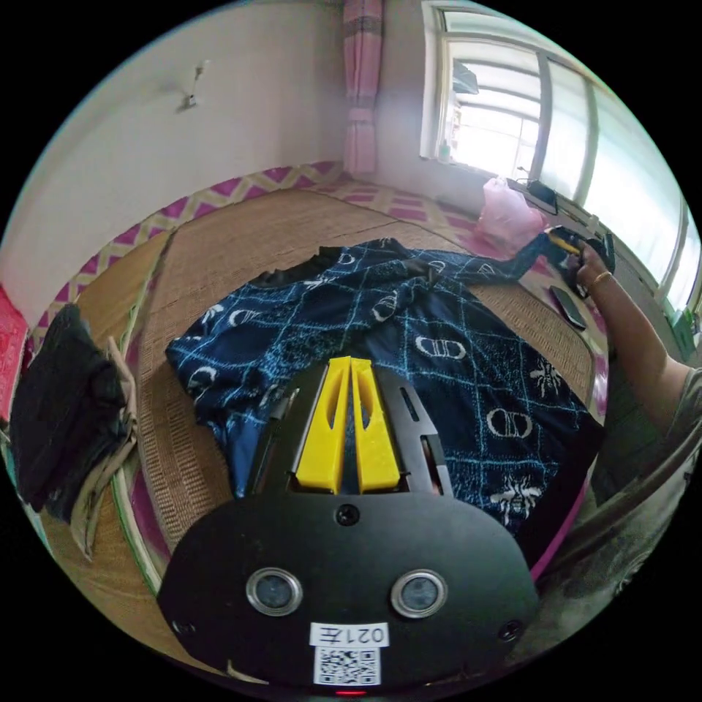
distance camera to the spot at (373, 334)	35.2cm
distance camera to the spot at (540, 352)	34.7cm
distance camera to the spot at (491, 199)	63.1cm
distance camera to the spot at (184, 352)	28.3cm
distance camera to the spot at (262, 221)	80.7cm
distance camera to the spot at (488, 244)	70.0cm
